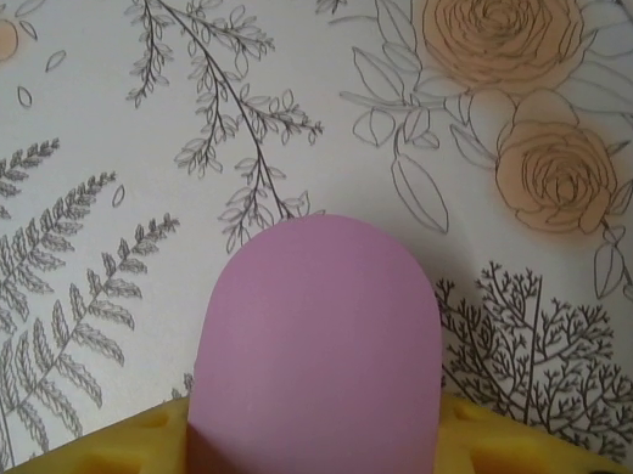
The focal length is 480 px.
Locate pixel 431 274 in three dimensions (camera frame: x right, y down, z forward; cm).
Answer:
(2.5, 0.8, 10.4)

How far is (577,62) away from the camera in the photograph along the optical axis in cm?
11.4

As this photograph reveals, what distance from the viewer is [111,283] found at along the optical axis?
0.350 ft

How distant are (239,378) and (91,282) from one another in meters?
0.05

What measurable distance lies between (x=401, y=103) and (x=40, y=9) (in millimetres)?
100

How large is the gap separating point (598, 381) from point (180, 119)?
0.11 m

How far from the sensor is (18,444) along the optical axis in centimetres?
9.9

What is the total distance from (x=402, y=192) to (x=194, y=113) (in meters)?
0.05

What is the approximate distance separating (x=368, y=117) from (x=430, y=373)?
0.06 meters

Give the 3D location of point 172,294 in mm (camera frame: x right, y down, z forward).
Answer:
(-32, 13, 105)

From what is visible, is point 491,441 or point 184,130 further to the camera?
point 184,130

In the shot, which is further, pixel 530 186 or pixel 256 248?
pixel 530 186

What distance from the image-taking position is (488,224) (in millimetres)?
106

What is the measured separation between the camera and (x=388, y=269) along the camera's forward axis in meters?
0.08

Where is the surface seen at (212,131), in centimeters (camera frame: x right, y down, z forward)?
(-2.5, -2.5, 11.4)

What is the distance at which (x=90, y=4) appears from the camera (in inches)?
4.89

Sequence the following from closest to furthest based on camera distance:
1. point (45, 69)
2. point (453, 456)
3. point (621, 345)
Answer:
point (453, 456), point (621, 345), point (45, 69)

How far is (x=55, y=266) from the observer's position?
4.26 inches

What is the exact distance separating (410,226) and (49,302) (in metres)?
0.08

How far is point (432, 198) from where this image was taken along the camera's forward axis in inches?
4.25

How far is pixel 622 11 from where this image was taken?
0.382ft

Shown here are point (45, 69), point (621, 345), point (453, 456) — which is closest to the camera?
point (453, 456)

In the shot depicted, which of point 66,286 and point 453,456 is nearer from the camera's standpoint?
point 453,456
